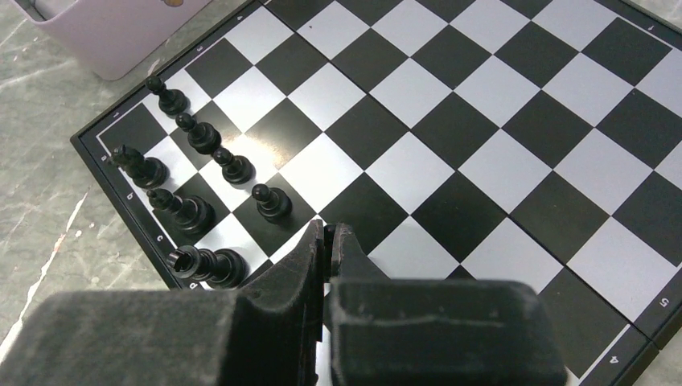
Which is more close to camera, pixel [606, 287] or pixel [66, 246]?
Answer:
Pixel [606, 287]
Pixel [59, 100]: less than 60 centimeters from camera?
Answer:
Yes
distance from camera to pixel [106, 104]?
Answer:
Approx. 22.9 centimeters
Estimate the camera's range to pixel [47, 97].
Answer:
Approx. 23.6 centimeters
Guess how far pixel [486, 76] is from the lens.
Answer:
Approx. 18.5 centimeters
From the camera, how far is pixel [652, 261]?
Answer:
Approx. 14.9 centimeters
